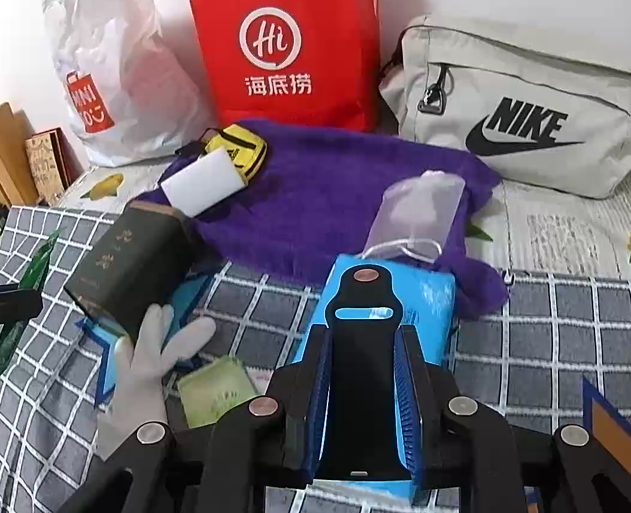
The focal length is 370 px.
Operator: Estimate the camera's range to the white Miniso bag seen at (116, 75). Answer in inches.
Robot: 15.6 inches
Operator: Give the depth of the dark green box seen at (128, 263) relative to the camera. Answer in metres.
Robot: 0.290 metres
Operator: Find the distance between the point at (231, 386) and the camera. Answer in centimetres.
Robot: 24.0 centimetres
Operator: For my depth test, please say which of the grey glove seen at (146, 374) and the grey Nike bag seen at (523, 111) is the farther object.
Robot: The grey Nike bag
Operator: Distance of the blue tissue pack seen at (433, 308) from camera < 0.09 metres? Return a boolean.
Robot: False
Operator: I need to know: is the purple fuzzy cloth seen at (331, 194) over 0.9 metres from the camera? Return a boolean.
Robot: False
